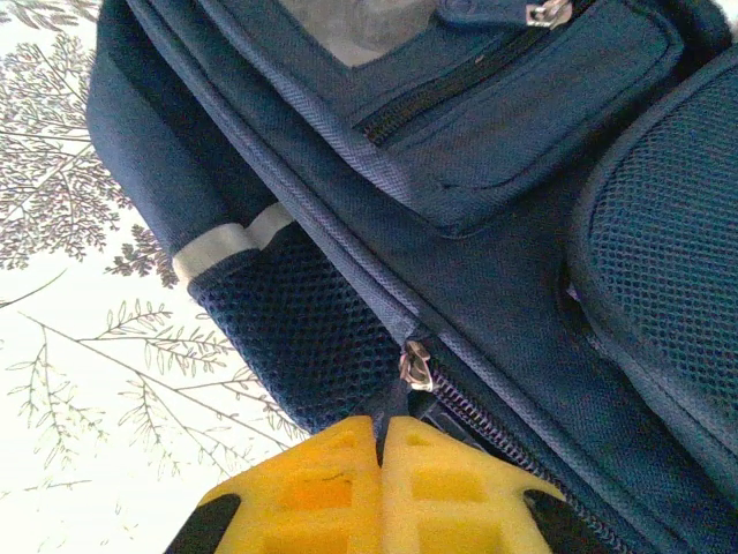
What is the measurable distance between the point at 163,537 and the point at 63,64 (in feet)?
0.644

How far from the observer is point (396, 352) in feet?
0.423

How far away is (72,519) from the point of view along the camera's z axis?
148 mm

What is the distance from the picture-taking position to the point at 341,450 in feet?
0.251

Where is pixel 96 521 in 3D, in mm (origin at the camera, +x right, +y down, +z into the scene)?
(-93, 81, 149)

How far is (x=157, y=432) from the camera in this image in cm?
15.9

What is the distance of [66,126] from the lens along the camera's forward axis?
0.186 metres

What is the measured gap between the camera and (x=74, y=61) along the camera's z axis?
19.5 cm

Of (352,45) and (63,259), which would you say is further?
(352,45)

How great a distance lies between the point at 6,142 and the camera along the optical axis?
0.180 meters

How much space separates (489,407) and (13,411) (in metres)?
0.160

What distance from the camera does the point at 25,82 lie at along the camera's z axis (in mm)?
189

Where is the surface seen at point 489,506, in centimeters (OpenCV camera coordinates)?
(1.6, 3.1, 6.0)

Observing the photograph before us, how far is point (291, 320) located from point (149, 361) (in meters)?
0.068

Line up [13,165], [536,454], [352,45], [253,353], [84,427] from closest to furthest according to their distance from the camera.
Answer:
[536,454], [253,353], [84,427], [13,165], [352,45]

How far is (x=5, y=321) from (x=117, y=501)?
0.077m

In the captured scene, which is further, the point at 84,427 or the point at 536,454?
the point at 84,427

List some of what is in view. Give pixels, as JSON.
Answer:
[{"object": "navy mesh side pocket", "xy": [311, 335]}]
